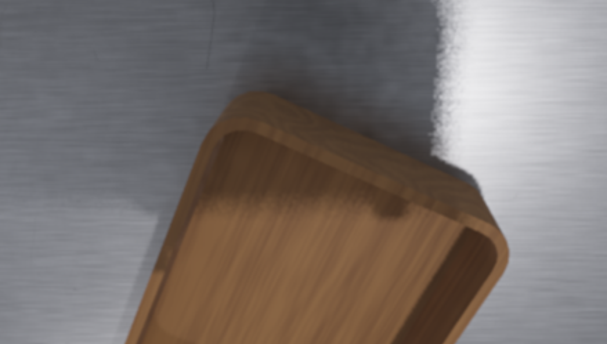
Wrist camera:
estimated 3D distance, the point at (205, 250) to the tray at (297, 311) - 3.8 centimetres.
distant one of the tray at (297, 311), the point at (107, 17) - The tray at (297, 311).
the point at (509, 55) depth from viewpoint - 16.9 centimetres.
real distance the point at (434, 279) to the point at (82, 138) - 12.2 centimetres.
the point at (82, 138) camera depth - 18.6 centimetres.
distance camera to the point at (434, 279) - 19.3 centimetres.
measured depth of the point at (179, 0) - 17.0 centimetres.
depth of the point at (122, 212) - 19.5 centimetres.
